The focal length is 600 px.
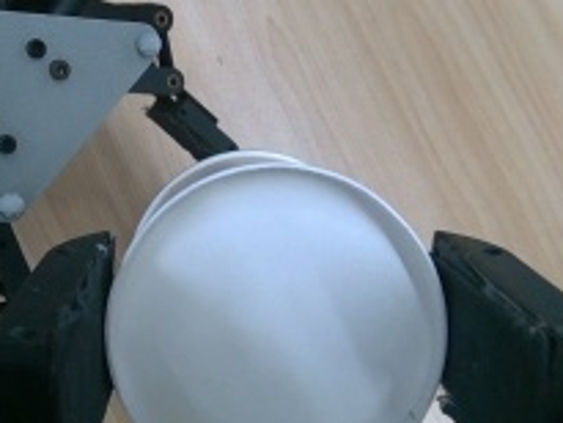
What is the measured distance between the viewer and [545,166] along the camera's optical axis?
36.9 cm

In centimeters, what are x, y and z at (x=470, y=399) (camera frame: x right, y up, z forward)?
(2.7, -2.7, 8.7)

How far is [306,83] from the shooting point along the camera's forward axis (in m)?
0.350

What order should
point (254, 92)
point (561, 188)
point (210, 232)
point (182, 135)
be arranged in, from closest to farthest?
point (210, 232)
point (182, 135)
point (254, 92)
point (561, 188)

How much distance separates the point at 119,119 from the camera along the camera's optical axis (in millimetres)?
330

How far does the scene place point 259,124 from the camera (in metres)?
0.344

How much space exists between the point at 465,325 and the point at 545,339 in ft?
0.054

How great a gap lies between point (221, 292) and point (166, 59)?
0.153 meters

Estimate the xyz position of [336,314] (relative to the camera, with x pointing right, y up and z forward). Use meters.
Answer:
(0.008, -0.015, 0.088)

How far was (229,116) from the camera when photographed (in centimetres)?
34.1

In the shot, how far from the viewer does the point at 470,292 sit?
0.284 ft

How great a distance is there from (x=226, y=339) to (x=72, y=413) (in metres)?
0.024

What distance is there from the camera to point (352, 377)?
0.290 ft

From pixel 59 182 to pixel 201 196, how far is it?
0.855 ft

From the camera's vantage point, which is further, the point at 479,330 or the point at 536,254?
the point at 536,254

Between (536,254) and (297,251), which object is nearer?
(297,251)

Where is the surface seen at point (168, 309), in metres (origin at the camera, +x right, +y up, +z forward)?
(-0.016, -0.014, 0.085)

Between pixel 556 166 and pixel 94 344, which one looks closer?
pixel 94 344

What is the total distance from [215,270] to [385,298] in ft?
0.083

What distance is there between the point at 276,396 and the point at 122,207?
0.256m

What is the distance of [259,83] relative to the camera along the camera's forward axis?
346 mm

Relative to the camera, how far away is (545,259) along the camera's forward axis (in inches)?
14.31

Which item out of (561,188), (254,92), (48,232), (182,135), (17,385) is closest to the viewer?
(17,385)
